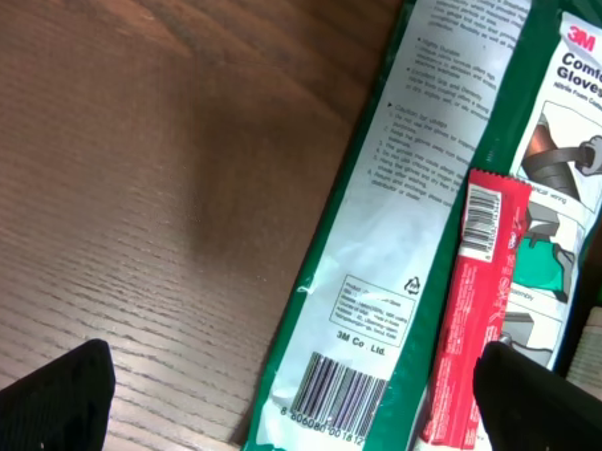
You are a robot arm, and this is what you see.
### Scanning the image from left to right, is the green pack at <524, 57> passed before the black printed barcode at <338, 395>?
no

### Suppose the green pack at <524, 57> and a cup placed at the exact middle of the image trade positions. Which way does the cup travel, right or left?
right

